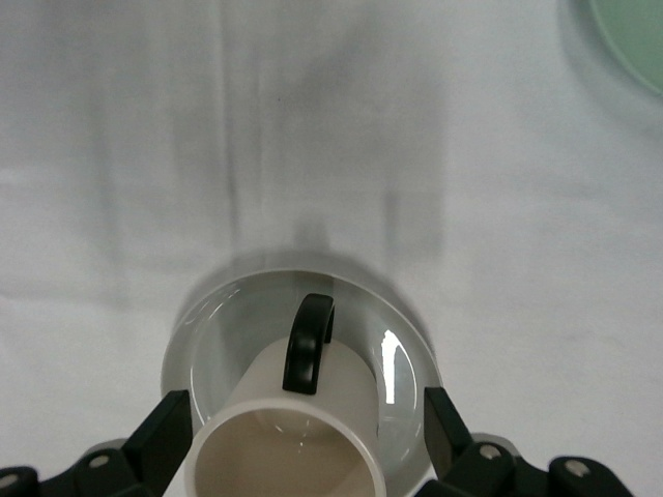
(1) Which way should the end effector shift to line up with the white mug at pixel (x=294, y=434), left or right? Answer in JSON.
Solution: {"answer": "left"}
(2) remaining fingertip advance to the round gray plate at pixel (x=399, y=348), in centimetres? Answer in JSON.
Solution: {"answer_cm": 8.6}
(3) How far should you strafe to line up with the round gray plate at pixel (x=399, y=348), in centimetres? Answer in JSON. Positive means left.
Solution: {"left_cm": -5.2}
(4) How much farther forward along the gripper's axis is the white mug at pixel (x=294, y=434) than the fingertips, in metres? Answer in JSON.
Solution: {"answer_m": 0.090}
